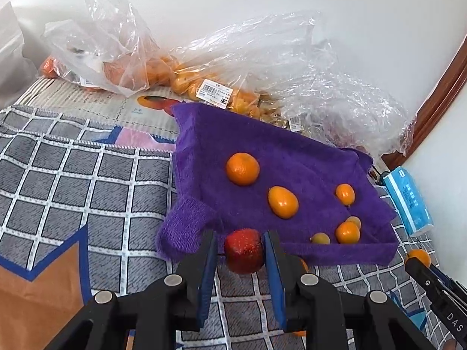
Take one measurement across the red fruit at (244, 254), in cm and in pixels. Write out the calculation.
Real size ≈ 2.4 cm
Endpoints: (241, 229), (247, 274)
Size in pixels = √((247 - 241)² + (274 - 229)²) = 45 px
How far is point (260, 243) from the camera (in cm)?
11.1
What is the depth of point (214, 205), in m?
0.231
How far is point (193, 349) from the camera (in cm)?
14.0
